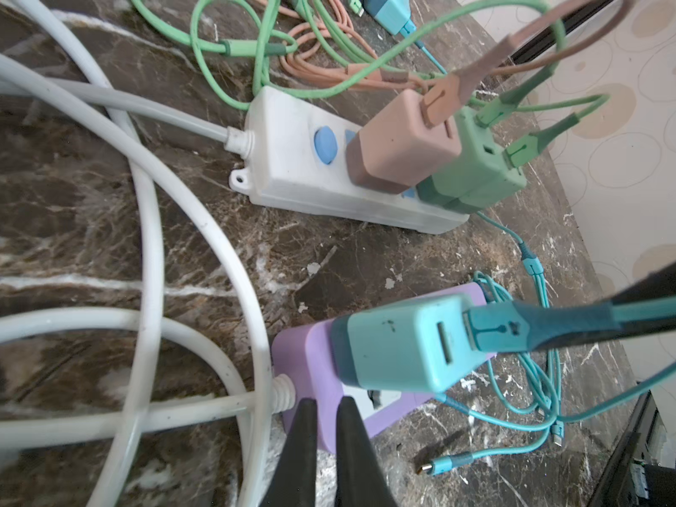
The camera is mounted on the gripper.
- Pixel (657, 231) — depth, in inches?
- Somewhere near 22.6 inches.
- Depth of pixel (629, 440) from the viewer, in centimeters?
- About 41.0 centimeters.
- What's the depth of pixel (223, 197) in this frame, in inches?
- Around 5.6 inches.
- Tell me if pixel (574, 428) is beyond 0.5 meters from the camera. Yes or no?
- no
